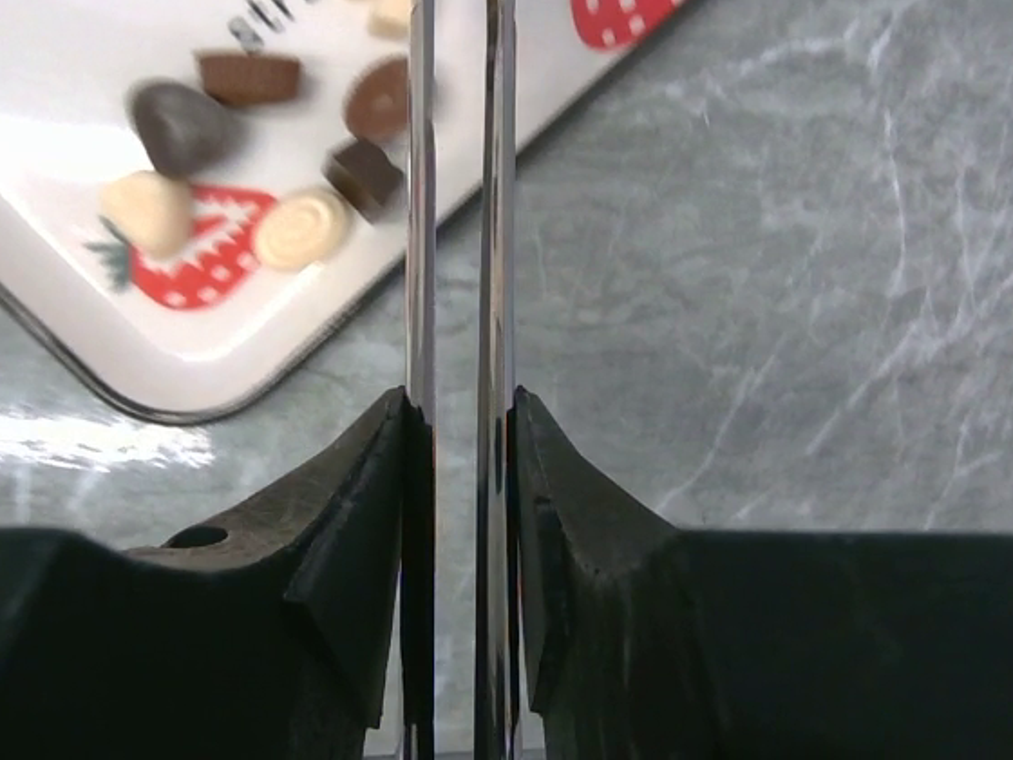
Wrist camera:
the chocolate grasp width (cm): 2.8
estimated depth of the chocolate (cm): 23.9
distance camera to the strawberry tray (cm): 25.1
